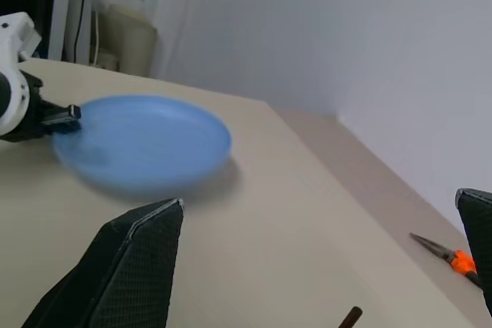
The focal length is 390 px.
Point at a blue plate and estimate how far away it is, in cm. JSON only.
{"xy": [179, 154], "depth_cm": 50.2}
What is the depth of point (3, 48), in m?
0.349
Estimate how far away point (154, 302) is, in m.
0.080
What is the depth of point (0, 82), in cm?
32.8
